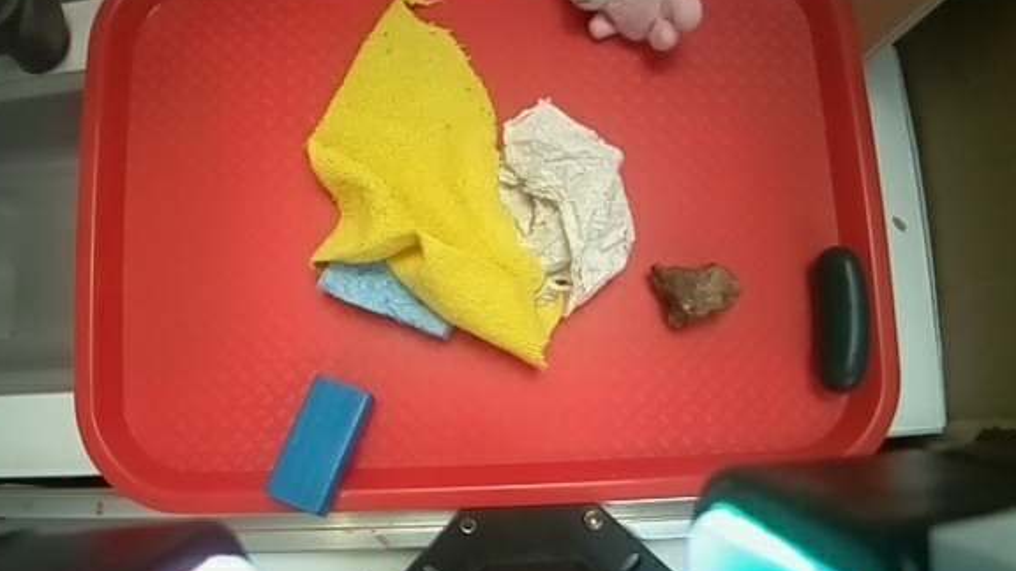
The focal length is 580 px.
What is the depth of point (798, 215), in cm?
31.2
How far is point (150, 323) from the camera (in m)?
0.296
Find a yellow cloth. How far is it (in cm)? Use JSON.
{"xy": [422, 184], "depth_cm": 29.2}
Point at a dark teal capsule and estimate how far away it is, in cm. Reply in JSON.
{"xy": [840, 318], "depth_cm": 29.0}
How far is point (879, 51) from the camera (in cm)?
30.8
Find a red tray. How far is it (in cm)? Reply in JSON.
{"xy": [196, 430], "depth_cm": 29.1}
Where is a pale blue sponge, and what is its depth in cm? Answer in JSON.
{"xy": [373, 295], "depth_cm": 29.4}
